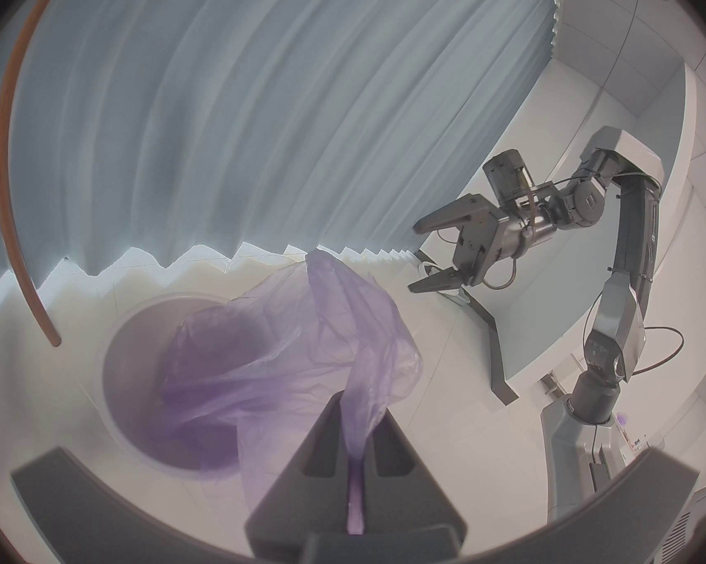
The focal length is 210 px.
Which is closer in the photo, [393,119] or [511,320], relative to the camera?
[393,119]

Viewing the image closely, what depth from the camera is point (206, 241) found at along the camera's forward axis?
1.967 feet

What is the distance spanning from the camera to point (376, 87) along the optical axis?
1.709 ft

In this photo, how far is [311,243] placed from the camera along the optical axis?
37.27 inches

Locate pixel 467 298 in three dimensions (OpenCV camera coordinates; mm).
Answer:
(1025, 147, 1777)

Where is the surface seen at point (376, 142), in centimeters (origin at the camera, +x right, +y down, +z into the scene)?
(9.2, -52.8, 72.4)

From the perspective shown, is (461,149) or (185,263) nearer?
(185,263)

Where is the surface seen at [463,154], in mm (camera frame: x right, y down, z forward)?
(778, -897, 1275)

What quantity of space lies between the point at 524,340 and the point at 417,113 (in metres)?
1.360

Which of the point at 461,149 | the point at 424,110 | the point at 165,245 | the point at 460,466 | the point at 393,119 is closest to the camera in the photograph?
the point at 165,245

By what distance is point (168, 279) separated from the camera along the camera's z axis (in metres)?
0.480

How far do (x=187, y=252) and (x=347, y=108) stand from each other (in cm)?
68.7

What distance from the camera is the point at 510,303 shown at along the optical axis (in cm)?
172.9

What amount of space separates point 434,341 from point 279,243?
86.9 centimetres

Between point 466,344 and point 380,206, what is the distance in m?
0.972

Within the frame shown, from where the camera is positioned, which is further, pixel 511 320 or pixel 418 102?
pixel 511 320

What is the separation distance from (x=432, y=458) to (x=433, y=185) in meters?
1.433

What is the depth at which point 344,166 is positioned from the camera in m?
0.753

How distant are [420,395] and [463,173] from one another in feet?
5.490

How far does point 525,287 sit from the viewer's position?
64.38 inches

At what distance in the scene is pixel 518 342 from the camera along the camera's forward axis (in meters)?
1.102

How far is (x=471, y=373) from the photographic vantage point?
971 mm

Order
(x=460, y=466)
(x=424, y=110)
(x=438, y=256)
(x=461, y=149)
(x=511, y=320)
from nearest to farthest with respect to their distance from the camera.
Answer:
(x=460, y=466) < (x=424, y=110) < (x=461, y=149) < (x=511, y=320) < (x=438, y=256)
